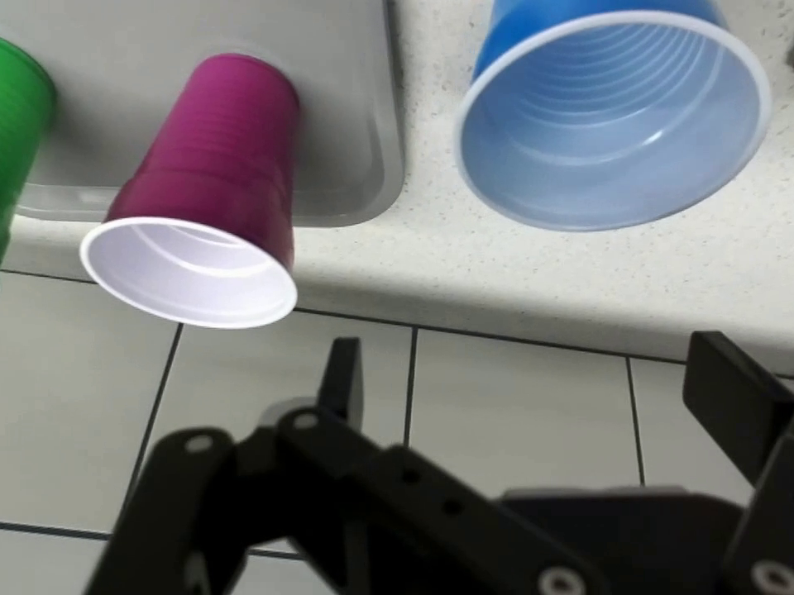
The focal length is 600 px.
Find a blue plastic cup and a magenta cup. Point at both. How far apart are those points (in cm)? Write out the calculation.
Blue plastic cup: pixel (613, 121), depth ≈ 23.5 cm
Magenta cup: pixel (190, 249), depth ≈ 31.0 cm
Difference across the image ≈ 19.7 cm
Depth difference = 31.0 − 23.5 = 7.5 cm
Straight-line distance = √(difference across the image² + depth difference²) = √(19.7² + 7.5²) = 21.1 cm
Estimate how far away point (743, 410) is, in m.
0.134
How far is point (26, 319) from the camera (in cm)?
50.7
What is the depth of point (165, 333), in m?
0.515
